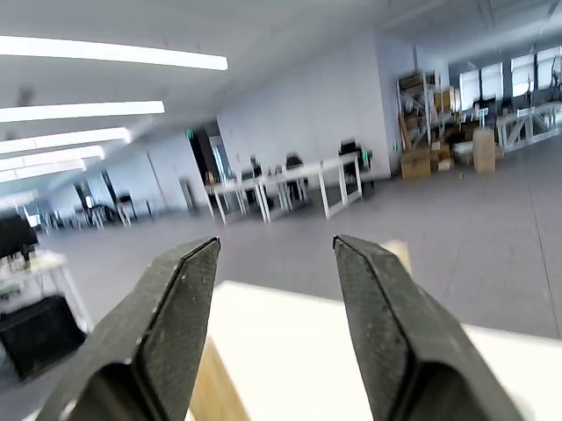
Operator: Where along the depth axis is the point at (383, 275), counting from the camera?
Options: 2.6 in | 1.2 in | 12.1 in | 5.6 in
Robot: 2.6 in
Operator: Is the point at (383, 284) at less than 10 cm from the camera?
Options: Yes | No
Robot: Yes
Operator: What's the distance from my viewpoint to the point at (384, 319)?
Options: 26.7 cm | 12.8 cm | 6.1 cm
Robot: 6.1 cm
